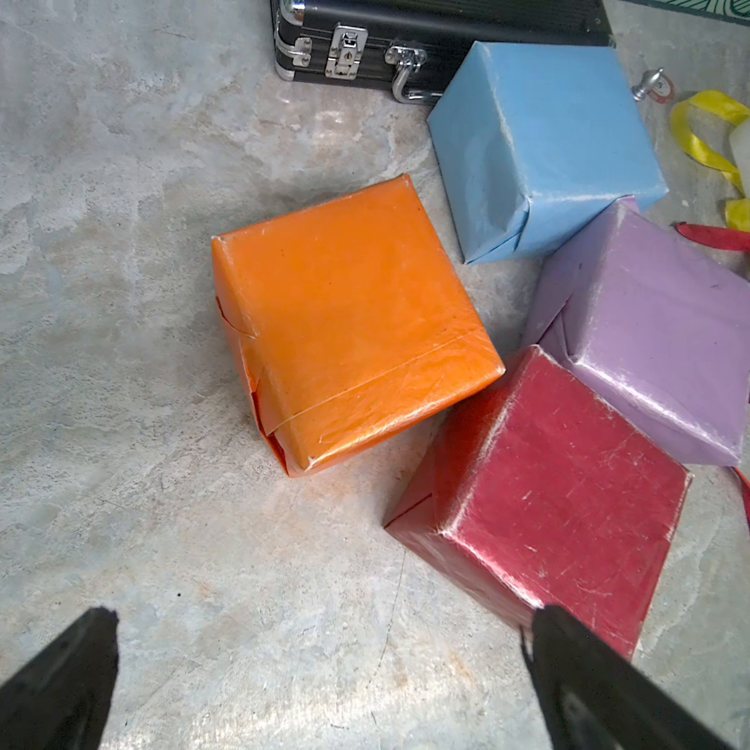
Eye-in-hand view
Operator: Which way to the light blue box located at x=541, y=142 from the tool tip, left or right?
Robot: Confirmed: right.
Operator: Side of the red box located at x=537, y=509 with respect to the end effector: left or right?
Robot: Confirmed: right.
Operator: How far must I push the gripper forward so the fingertips line up with the lilac box located at x=641, y=314?
Robot: Roughly 209 millimetres ahead of the tips.
